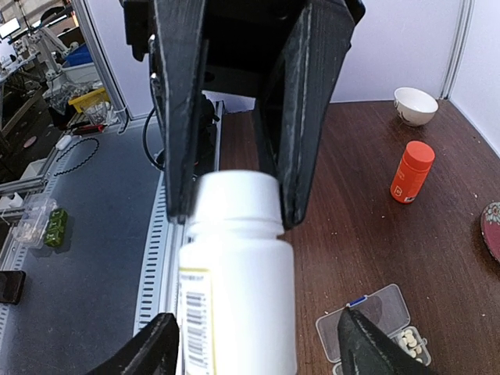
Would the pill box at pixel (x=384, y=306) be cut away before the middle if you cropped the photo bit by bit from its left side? no
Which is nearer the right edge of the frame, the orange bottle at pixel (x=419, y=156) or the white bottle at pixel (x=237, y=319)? the orange bottle
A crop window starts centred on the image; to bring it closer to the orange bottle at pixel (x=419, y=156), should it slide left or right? right
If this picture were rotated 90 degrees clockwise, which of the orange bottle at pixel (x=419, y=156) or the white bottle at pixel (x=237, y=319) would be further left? the white bottle
